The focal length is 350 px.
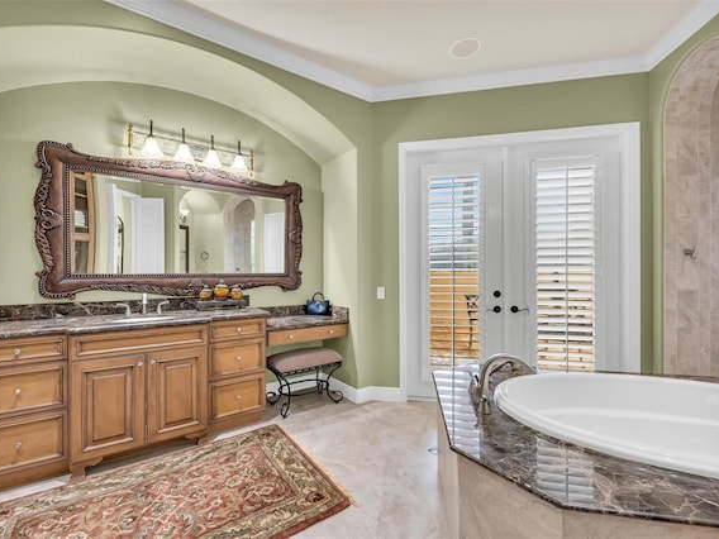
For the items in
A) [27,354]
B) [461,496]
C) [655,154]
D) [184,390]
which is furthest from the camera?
[655,154]

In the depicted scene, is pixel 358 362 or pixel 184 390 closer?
pixel 184 390

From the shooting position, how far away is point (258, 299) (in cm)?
339

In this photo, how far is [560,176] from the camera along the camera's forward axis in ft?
9.89

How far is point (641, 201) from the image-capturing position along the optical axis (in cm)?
287

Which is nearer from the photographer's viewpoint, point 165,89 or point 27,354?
point 27,354

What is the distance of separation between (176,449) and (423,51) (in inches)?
135

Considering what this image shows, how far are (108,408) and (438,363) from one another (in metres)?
2.54

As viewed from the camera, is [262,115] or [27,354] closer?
[27,354]

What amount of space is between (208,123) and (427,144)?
78.0 inches

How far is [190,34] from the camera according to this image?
2.34 meters

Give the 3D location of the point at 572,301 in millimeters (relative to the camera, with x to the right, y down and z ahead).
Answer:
(1740, 263, 2972)

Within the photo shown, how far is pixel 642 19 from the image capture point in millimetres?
2454

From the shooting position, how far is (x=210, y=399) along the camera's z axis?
2555 millimetres

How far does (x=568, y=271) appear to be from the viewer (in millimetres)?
2975

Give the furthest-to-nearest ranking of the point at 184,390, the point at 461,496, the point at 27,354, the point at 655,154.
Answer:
1. the point at 655,154
2. the point at 184,390
3. the point at 27,354
4. the point at 461,496

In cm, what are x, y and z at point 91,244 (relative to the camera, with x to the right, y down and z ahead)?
(-200, -18, 256)

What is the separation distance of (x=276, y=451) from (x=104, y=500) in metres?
0.97

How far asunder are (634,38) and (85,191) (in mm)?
4181

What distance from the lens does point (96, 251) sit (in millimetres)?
2575

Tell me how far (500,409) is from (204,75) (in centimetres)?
303

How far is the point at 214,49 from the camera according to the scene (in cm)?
246

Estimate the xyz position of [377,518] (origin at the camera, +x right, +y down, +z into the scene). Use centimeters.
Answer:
(9, 125, 179)
